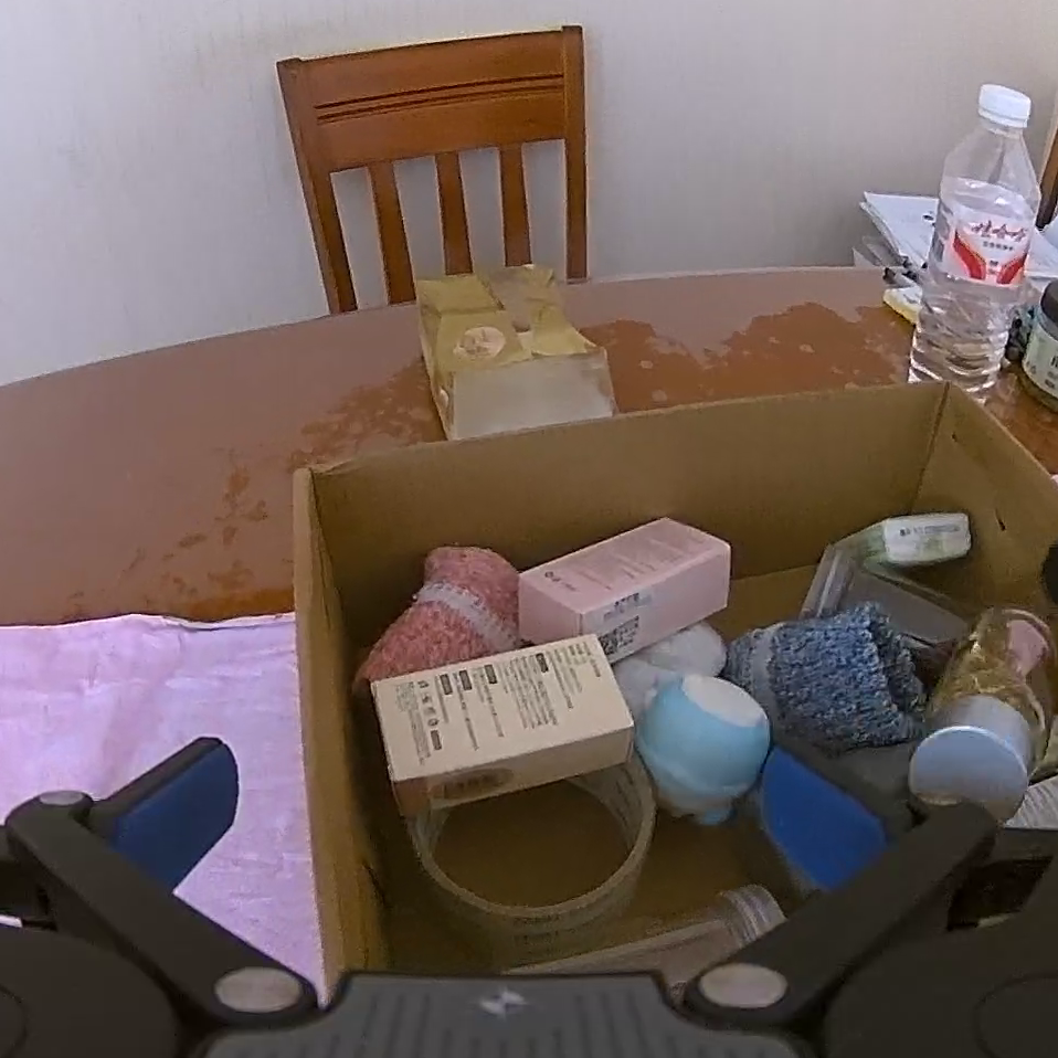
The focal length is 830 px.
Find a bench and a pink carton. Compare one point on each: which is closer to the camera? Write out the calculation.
Bench: pixel (125, 430), depth ≈ 51.5 cm
Pink carton: pixel (627, 579), depth ≈ 30.5 cm
Depths: 30.5 < 51.5
Closer to the camera: pink carton
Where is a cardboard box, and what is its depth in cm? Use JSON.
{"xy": [732, 463], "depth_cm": 33.5}
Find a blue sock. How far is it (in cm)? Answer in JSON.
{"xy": [826, 667], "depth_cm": 27.6}
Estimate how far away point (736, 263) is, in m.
1.201
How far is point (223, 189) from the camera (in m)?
0.980
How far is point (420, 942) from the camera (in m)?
0.267
